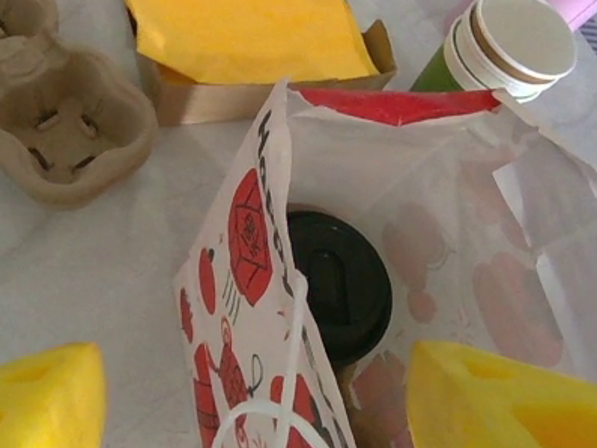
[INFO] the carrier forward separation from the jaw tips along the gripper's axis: 309 mm
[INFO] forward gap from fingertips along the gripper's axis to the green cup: 362 mm
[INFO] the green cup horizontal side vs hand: right
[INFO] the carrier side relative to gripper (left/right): left
